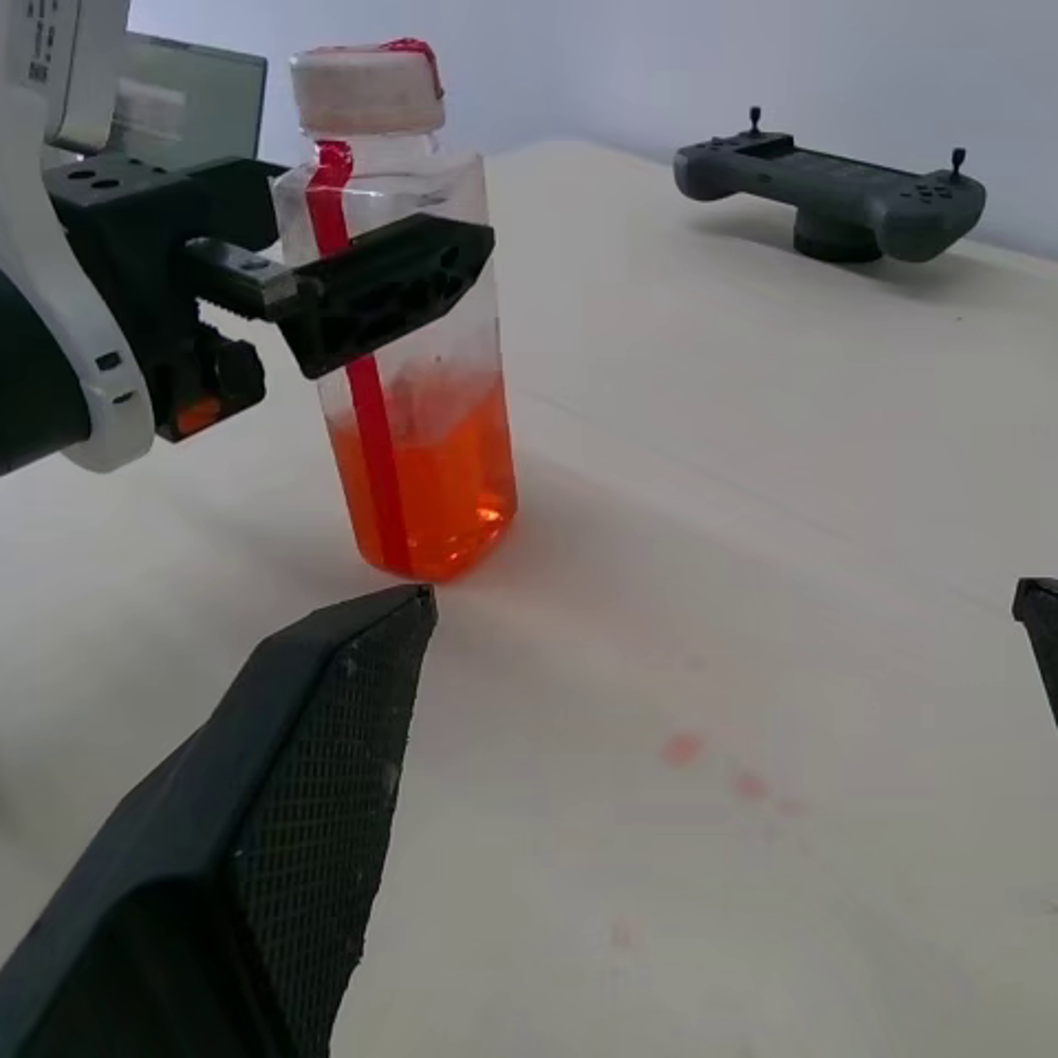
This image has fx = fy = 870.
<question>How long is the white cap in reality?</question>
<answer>0.035 meters</answer>
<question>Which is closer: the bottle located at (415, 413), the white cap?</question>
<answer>The white cap</answer>
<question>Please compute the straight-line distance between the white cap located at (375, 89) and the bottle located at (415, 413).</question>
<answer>0.090 meters</answer>
